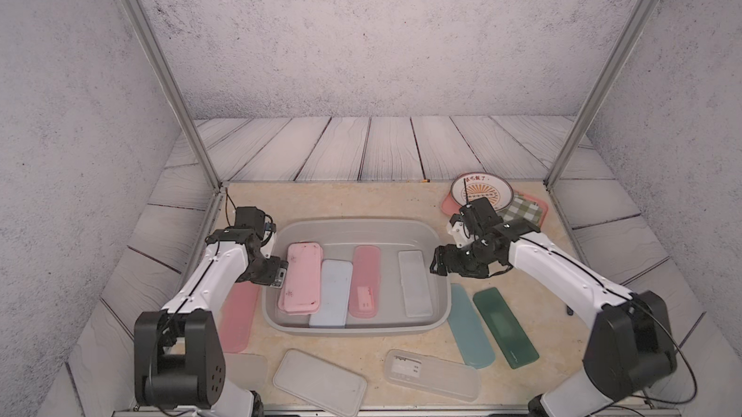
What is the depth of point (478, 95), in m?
1.026
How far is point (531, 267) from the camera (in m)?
0.578
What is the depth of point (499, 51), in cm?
92.6
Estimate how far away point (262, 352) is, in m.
0.864
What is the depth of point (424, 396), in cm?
80.2
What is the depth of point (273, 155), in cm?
118.2
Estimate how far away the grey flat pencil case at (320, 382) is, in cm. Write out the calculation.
True size ≈ 20.9 cm
Edges: (278, 364), (363, 400)
Size in the image = sqrt((363 - 278)^2 + (400 - 364)^2) = 92 px
Focal length ≈ 350 px
Distance from the camera = focal length * true size / size in the image = 350 * 20.9 / 92 = 79.5 cm
